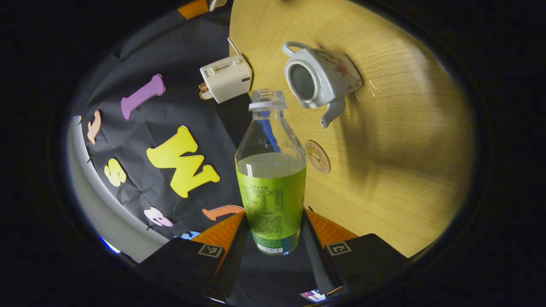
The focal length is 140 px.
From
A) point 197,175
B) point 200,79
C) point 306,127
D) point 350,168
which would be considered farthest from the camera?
point 197,175

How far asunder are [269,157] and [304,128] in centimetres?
24.2

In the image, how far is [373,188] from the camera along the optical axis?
181 millimetres

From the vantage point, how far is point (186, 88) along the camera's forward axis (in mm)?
463

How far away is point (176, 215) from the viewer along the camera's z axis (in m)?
0.637

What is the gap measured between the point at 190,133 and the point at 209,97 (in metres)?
0.222

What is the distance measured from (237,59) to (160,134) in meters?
0.529

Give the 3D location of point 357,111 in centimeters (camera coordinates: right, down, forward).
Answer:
(11.0, -6.8, 14.5)

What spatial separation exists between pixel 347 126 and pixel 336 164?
0.361 feet

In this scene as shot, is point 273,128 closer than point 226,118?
Yes

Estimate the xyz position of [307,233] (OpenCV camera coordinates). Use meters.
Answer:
(0.030, 0.076, 0.100)

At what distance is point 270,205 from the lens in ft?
0.302

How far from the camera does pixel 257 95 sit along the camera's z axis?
0.091 meters

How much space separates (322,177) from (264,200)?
30.9 centimetres

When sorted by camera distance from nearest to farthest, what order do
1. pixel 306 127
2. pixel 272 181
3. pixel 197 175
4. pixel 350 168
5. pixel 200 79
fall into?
1. pixel 272 181
2. pixel 350 168
3. pixel 306 127
4. pixel 200 79
5. pixel 197 175

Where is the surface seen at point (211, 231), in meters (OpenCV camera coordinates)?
(-0.051, 0.070, 0.089)

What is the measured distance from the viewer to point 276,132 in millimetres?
94

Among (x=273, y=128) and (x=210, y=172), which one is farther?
(x=210, y=172)

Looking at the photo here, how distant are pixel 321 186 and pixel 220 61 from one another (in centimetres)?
54.7

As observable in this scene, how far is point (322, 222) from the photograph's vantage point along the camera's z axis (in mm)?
104

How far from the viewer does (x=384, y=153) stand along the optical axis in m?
0.136

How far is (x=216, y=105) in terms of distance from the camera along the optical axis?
1.743 ft

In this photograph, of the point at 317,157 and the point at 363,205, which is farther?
the point at 317,157
